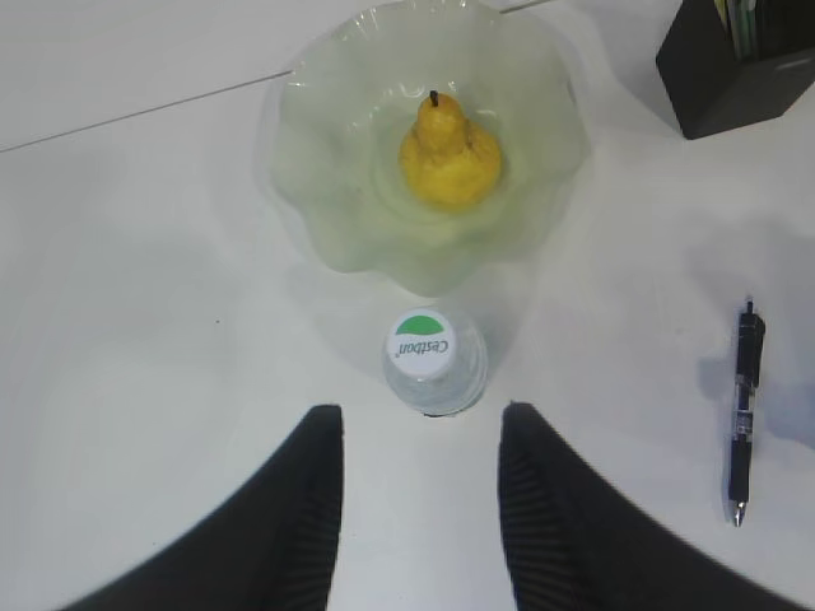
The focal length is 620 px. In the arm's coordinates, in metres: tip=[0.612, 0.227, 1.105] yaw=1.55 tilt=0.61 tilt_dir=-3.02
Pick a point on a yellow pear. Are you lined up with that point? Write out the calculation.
Yellow pear: pixel (448, 153)
Going straight down, the gripper lands at: (458, 440)
Offset right in the image ≈ -0.004 m
Offset up in the image ≈ 0.184 m
Image right, in the arm's axes = (cos(yaw), sin(yaw)) = (cos(1.55), sin(1.55)) = (0.021, 1.000)
Image up, in the arm's axes = (-sin(yaw), cos(yaw)) = (-1.000, 0.021)
Move = offset right · image right + offset up · image up = -0.004 · (0.021, 1.000) + 0.184 · (-1.000, 0.021) = (-0.184, 0.000) m
Goal = tip + move = (0.612, 0.227) + (-0.184, 0.000) = (0.428, 0.227) m
Distance to move = √((-0.184)² + 0.000²) = 0.184 m
Lined up (within 0.02 m)? 0.184 ≥ 0.02, so no
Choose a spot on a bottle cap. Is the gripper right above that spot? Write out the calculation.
Bottle cap: pixel (423, 336)
Going straight down, the gripper lands at: (458, 440)
Offset right in the image ≈ -0.012 m
Offset up in the image ≈ 0.046 m
Image right, in the arm's axes = (cos(yaw), sin(yaw)) = (cos(1.55), sin(1.55)) = (0.021, 1.000)
Image up, in the arm's axes = (-sin(yaw), cos(yaw)) = (-1.000, 0.021)
Move = offset right · image right + offset up · image up = -0.012 · (0.021, 1.000) + 0.046 · (-1.000, 0.021) = (-0.046, -0.011) m
Goal = tip + move = (0.612, 0.227) + (-0.046, -0.011) = (0.566, 0.216) m
Distance to move = √((-0.046)² + (-0.011)²) = 0.047 m
Lined up (within 0.02 m)? 0.047 ≥ 0.02, so no
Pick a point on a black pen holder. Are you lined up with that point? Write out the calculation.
Black pen holder: pixel (720, 92)
Going straight down, the gripper lands at: (458, 440)
Offset right in the image ≈ 0.169 m
Offset up in the image ≈ 0.220 m
Image right, in the arm's axes = (cos(yaw), sin(yaw)) = (cos(1.55), sin(1.55)) = (0.021, 1.000)
Image up, in the arm's axes = (-sin(yaw), cos(yaw)) = (-1.000, 0.021)
Move = offset right · image right + offset up · image up = 0.169 · (0.021, 1.000) + 0.220 · (-1.000, 0.021) = (-0.216, 0.174) m
Goal = tip + move = (0.612, 0.227) + (-0.216, 0.174) = (0.396, 0.401) m
Distance to move = √((-0.216)² + 0.174²) = 0.277 m
Lined up (within 0.02 m)? 0.277 ≥ 0.02, so no
